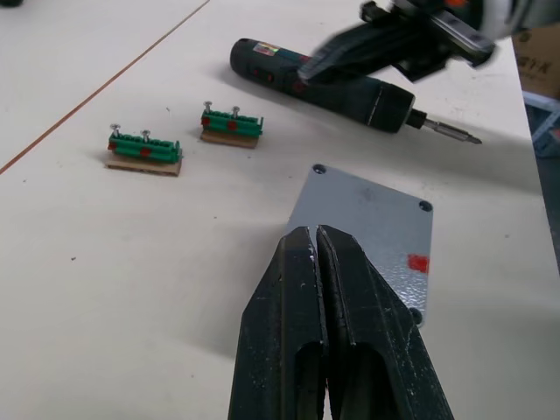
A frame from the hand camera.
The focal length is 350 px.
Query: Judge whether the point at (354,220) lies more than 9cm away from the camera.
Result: Yes
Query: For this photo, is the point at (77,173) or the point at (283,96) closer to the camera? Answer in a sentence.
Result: Of the two, the point at (77,173) and the point at (283,96), the one nearest the camera is the point at (77,173).
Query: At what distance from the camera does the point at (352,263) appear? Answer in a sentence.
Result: The depth of the point at (352,263) is 7.3cm.
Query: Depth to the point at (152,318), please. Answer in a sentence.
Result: Measured from the camera, the point at (152,318) is 18.0cm away.
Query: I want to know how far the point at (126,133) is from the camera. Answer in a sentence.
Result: The depth of the point at (126,133) is 25.7cm.
